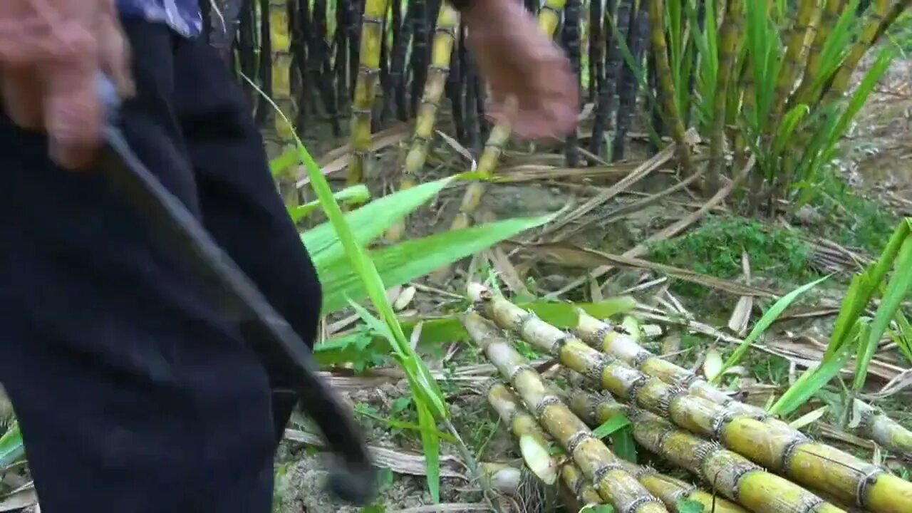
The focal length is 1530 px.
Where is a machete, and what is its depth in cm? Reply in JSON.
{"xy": [239, 305], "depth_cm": 130.5}
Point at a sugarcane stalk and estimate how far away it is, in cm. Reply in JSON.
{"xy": [652, 363], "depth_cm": 197.7}
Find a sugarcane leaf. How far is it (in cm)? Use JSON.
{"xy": [456, 328], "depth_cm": 221.6}
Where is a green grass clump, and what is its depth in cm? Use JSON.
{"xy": [729, 247], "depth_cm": 270.3}
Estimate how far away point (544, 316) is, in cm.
214.5
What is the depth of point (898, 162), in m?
3.134
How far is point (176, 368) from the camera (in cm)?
144.3
